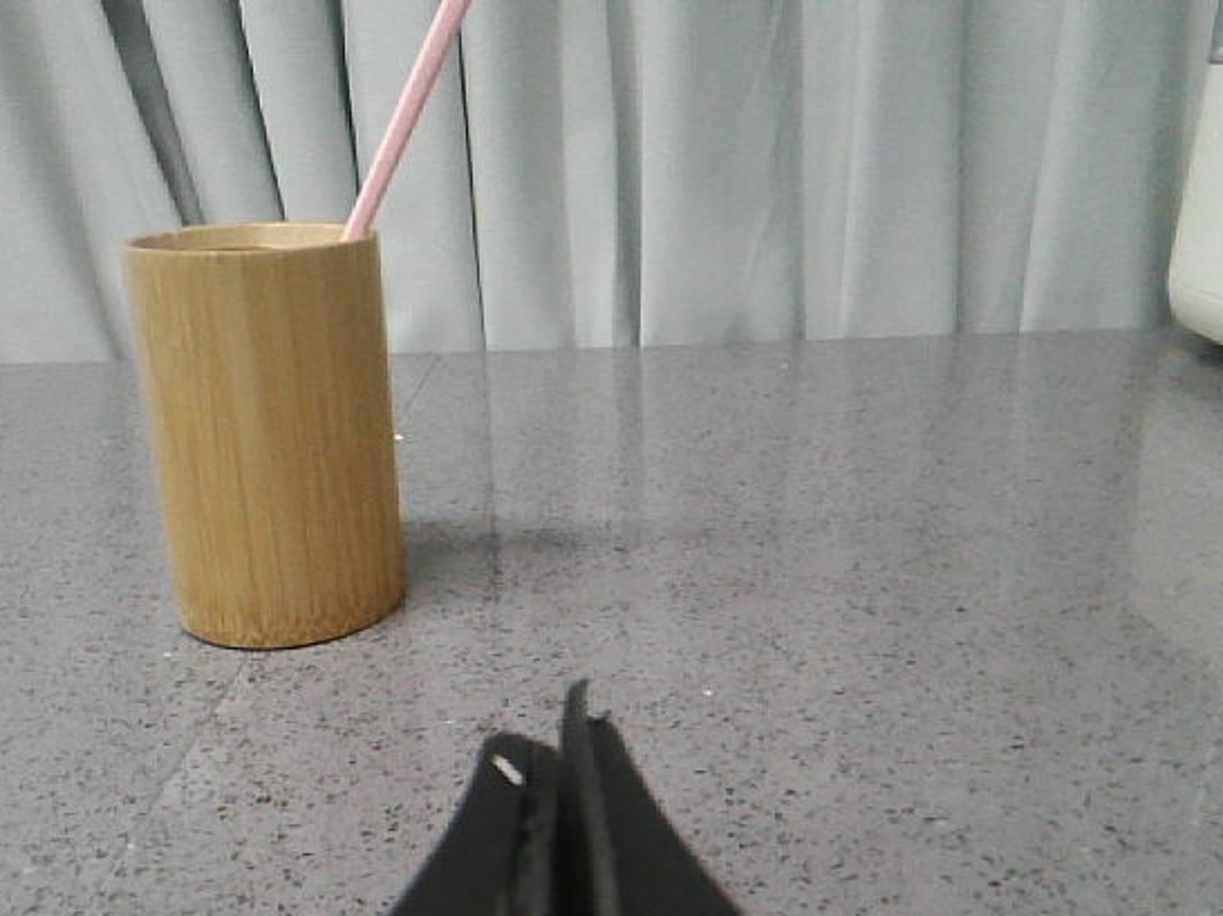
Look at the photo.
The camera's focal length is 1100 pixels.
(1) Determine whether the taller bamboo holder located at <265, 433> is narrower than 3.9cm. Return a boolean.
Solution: False
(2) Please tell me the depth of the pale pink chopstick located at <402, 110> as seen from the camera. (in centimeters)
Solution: Depth: 34.8cm.
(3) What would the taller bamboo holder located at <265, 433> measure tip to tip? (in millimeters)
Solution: around 150mm
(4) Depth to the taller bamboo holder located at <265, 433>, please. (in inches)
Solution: The taller bamboo holder located at <265, 433> sits about 13.4in away.
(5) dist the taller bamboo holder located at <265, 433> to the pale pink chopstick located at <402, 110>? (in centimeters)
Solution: About 11.0cm apart.
